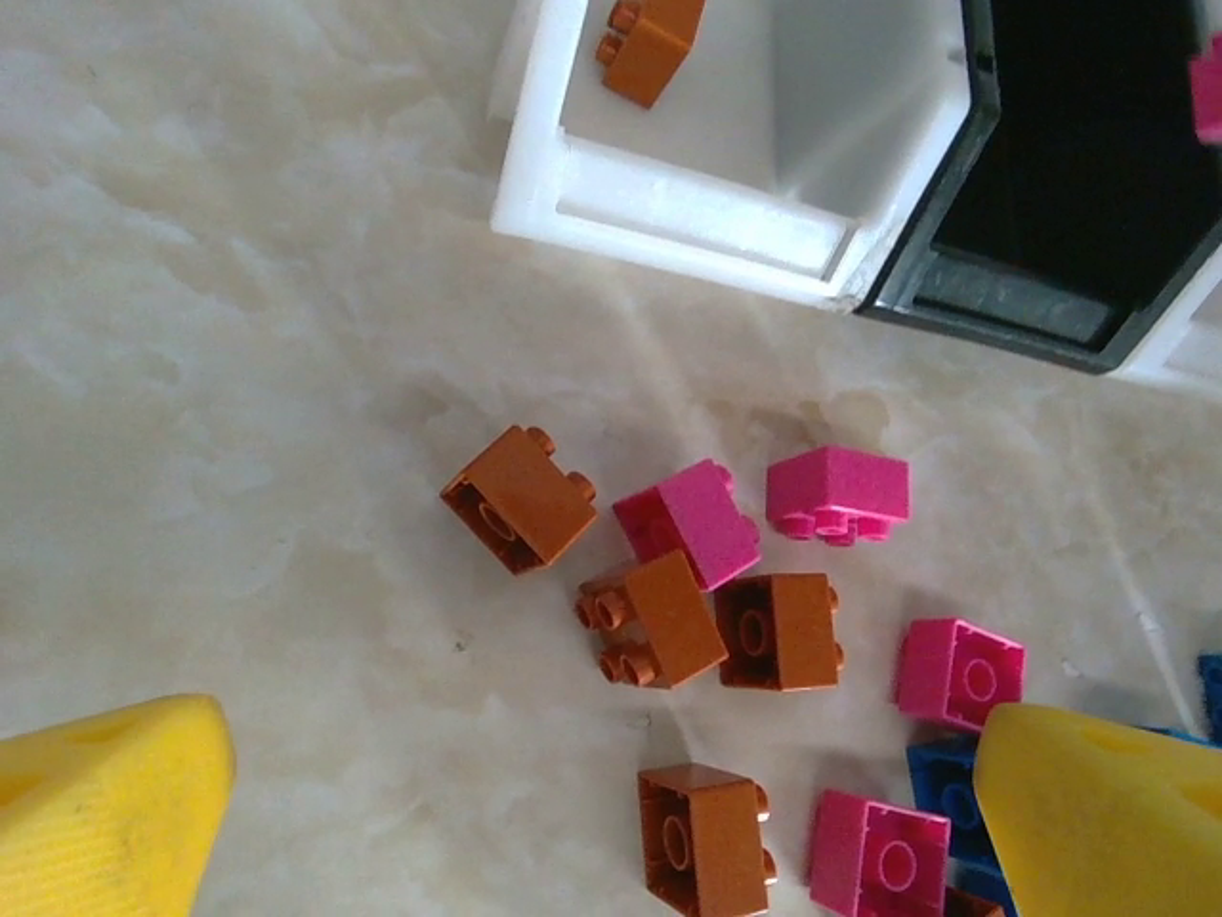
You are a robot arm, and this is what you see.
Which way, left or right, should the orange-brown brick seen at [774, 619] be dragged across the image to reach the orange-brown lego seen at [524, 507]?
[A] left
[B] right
[A]

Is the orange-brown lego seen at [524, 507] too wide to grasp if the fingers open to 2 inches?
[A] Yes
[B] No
[B]

